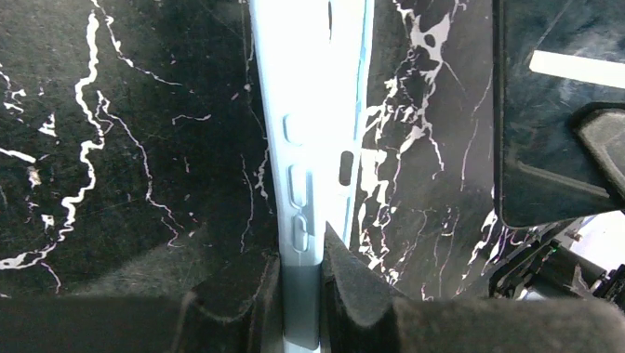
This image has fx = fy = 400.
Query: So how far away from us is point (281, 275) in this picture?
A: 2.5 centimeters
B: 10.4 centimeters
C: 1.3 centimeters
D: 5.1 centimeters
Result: B
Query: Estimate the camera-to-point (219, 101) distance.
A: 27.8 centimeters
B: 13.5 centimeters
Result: B
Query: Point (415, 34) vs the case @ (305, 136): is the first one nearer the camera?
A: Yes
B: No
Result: B
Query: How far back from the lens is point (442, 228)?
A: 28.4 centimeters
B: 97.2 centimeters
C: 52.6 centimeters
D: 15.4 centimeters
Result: A
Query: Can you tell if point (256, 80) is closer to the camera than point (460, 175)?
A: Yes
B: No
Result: A
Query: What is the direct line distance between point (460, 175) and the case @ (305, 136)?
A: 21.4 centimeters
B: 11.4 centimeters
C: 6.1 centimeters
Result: A
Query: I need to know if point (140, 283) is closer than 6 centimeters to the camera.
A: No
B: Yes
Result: A
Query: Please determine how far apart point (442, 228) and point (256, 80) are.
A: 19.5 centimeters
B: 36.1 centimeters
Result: A
